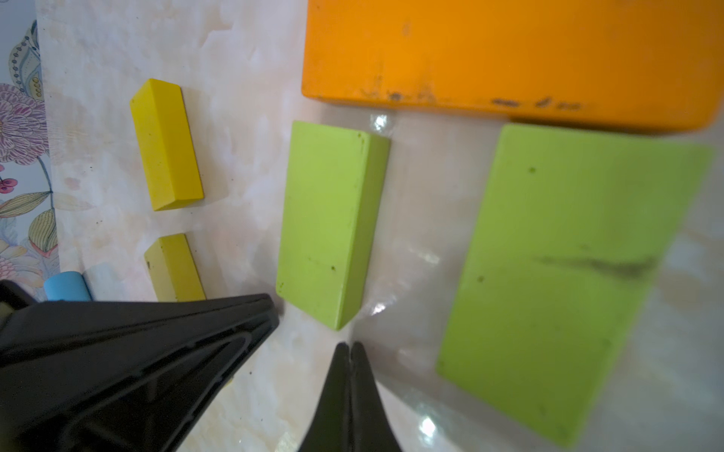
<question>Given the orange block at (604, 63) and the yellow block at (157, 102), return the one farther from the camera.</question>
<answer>yellow block</answer>
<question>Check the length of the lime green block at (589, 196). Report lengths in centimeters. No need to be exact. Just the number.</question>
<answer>6</answer>
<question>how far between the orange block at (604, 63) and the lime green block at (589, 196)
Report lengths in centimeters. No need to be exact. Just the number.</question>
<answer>2</answer>
